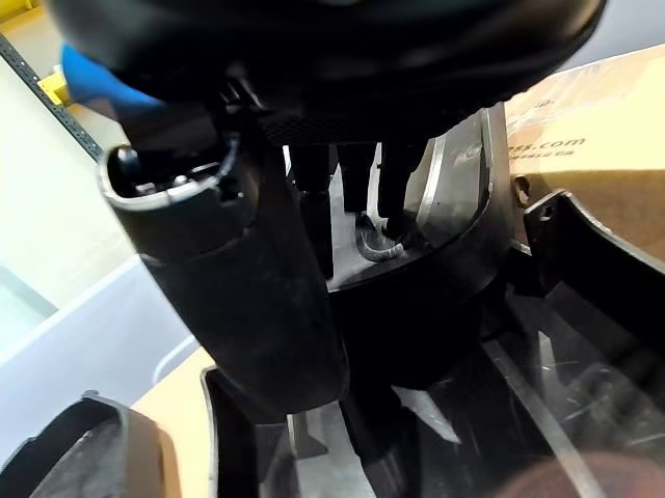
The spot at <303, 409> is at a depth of 8.8 cm.
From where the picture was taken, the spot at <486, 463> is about 10.5 cm away.
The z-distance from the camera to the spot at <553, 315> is 12.6 cm.
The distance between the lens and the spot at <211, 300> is 6.4 cm.
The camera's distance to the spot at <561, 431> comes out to 10.2 cm.
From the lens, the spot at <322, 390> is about 8.6 cm away.
